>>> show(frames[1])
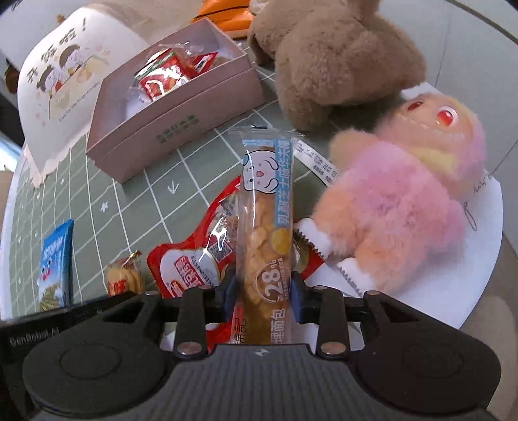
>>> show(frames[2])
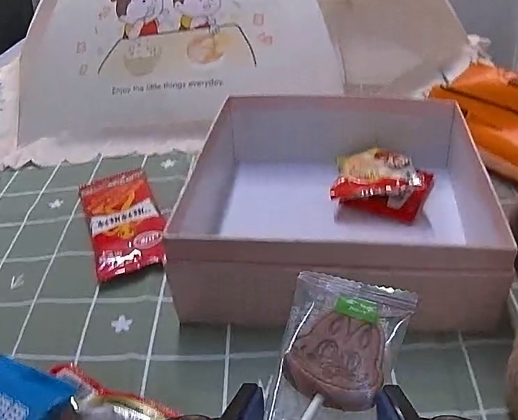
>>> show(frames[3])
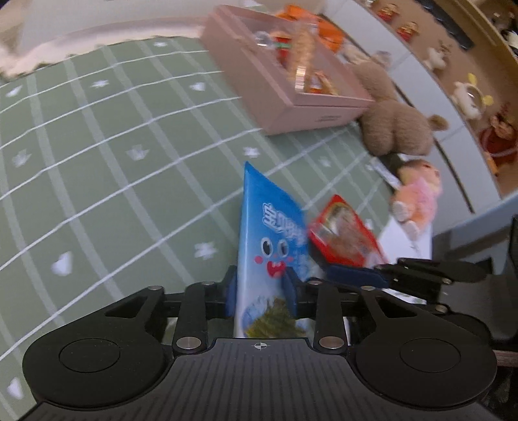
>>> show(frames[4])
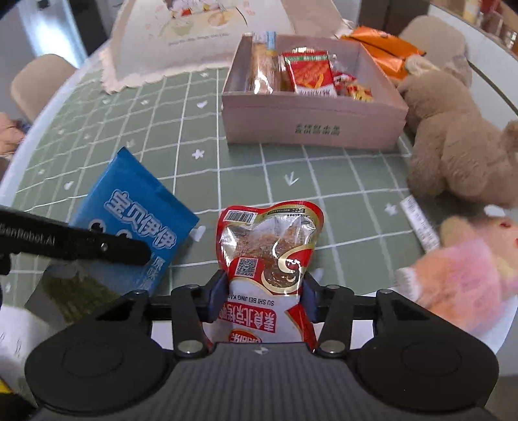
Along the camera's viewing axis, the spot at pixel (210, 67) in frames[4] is 36.9 cm out.
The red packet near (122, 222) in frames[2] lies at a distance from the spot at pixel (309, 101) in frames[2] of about 18.4 cm.
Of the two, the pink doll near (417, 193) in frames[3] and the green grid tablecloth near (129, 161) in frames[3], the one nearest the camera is the green grid tablecloth.
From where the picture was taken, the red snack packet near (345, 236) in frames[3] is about 23.5 cm away.
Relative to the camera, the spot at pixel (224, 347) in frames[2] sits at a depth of 30.1 cm.
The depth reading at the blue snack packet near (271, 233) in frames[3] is 15.5 cm.
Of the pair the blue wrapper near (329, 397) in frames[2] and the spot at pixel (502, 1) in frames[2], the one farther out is the spot at pixel (502, 1) in frames[2].
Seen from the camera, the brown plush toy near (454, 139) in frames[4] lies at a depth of 16.1 cm.
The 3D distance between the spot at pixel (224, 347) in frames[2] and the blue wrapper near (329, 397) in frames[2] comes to 18.0 cm.
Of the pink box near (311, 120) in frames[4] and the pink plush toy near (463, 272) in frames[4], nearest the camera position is the pink plush toy.
